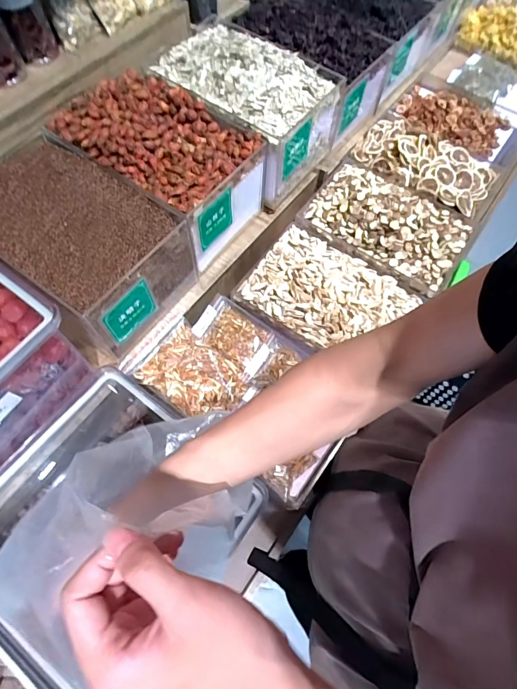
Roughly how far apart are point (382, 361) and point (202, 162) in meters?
0.45

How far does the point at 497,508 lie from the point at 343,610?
0.762 feet

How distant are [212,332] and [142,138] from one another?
321 millimetres

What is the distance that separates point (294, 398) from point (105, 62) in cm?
69.7

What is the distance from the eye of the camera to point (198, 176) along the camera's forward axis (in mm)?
588

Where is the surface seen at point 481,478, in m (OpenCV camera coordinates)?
(0.151, 0.091, 0.258)

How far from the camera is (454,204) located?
0.77 m

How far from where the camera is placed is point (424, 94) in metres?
0.96

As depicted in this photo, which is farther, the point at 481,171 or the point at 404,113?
the point at 404,113

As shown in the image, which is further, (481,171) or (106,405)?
(481,171)

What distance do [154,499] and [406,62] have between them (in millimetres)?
1129

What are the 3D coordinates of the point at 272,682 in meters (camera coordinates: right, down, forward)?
(0.007, 0.164, 0.185)

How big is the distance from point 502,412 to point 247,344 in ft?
1.38

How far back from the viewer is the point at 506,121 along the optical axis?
93.1 centimetres

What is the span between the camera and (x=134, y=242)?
52.4 cm

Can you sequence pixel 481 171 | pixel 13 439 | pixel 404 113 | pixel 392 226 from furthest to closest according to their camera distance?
1. pixel 404 113
2. pixel 481 171
3. pixel 392 226
4. pixel 13 439

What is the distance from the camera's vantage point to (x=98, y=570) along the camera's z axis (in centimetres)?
20.4

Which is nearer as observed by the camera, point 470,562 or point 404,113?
point 470,562

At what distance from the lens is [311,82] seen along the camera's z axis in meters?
0.67

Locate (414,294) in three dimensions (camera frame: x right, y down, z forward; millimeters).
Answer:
(281, -91, 689)

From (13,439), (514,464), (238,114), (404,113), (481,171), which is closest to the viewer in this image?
(514,464)

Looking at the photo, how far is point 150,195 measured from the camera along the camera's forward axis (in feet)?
1.82

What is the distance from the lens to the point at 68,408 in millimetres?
560
